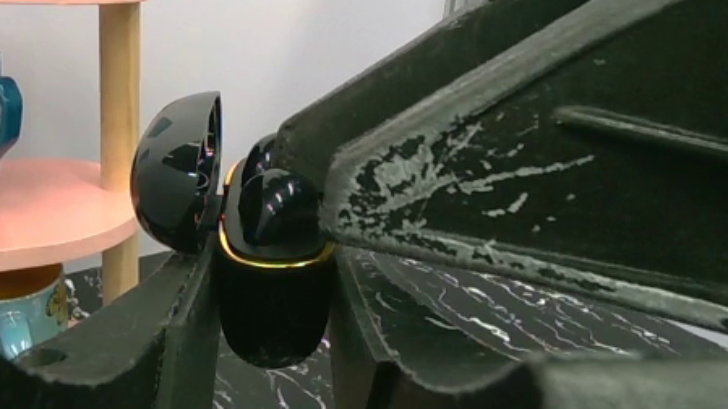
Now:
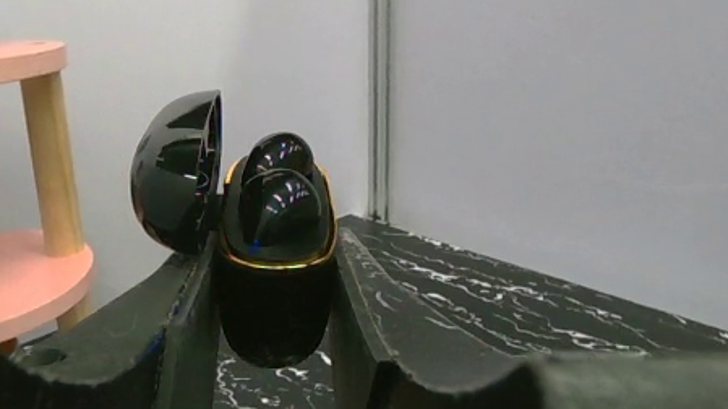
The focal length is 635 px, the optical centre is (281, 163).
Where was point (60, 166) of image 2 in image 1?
[128, 100]
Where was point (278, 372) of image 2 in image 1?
hidden
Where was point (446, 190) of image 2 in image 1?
hidden
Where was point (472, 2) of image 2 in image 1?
out of view
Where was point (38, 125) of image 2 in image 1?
[111, 56]
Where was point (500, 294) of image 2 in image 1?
[546, 300]
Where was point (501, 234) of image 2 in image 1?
hidden
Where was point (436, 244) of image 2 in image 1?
hidden
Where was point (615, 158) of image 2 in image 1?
hidden
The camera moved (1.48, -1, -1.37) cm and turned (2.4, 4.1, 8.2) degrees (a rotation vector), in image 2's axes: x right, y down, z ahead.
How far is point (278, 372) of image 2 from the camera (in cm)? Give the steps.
Same point in image 1: hidden, so can't triangulate
Estimated depth ≈ 66.6 cm
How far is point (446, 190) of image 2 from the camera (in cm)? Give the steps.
Same point in image 1: hidden, so can't triangulate
Estimated depth ≈ 103.3 cm
